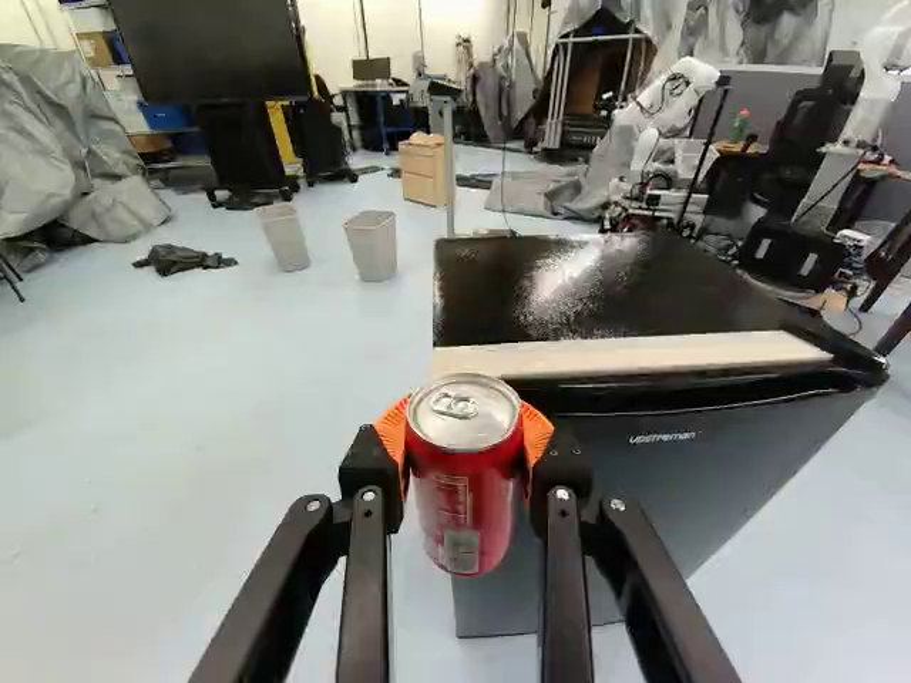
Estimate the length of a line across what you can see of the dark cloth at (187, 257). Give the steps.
Physical size ≈ 65.1 cm
Endpoints: (132, 264), (220, 253)
Apparent size = √((220 - 132)² + (264 - 253)²) = 89 px
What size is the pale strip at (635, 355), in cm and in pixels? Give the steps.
Physical size ≈ 42.4 cm
Endpoints: (431, 365), (815, 347)
Apparent size = √((815 - 431)² + (365 - 347)²) = 384 px
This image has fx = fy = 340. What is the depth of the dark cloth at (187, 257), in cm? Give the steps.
Depth = focal length · physical size / apparent size = 340 · 65.1 / 89 = 248.7 cm
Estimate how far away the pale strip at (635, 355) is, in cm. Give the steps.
Depth = focal length · physical size / apparent size = 340 · 42.4 / 384 = 37.5 cm
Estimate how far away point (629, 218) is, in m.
2.272
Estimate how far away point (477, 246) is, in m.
0.601
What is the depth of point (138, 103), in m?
3.656
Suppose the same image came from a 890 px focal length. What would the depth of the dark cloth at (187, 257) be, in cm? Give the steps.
Depth = focal length · physical size / apparent size = 890 · 65.1 / 89 = 651.0 cm
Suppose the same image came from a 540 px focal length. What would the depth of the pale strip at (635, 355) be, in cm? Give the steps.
Depth = focal length · physical size / apparent size = 540 · 42.4 / 384 = 59.6 cm
